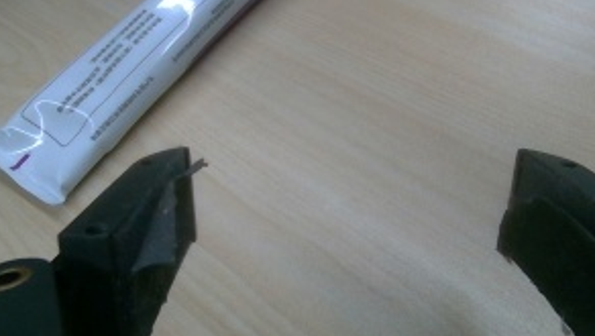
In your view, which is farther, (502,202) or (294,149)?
(294,149)

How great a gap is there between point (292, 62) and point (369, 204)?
7.3cm

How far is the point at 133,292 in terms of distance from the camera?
0.070 m

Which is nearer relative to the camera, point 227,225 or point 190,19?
point 227,225

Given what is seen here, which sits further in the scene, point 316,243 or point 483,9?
point 483,9

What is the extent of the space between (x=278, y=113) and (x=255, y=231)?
49mm

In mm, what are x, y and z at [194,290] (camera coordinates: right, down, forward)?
(-32, 38, 142)

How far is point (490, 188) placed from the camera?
0.483 feet

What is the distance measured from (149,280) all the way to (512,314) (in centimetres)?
10.3

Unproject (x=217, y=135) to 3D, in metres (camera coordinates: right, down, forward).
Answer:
(-0.031, -0.013, 0.172)

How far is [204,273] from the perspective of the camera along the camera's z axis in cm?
14.4

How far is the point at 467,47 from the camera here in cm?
17.9

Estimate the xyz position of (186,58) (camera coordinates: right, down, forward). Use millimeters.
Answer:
(-45, -45, 180)

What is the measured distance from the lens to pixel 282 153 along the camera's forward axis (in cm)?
16.4

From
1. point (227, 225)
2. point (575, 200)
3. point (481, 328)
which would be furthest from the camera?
point (227, 225)

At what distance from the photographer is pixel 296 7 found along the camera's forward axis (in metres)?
0.205

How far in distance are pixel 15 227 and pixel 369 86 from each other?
0.141 m

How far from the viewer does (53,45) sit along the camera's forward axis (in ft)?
0.691

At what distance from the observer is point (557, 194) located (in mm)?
81

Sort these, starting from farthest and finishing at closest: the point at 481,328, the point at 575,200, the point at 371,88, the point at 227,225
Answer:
the point at 371,88, the point at 227,225, the point at 481,328, the point at 575,200

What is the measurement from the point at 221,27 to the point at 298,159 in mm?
72

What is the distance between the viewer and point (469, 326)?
0.127 metres
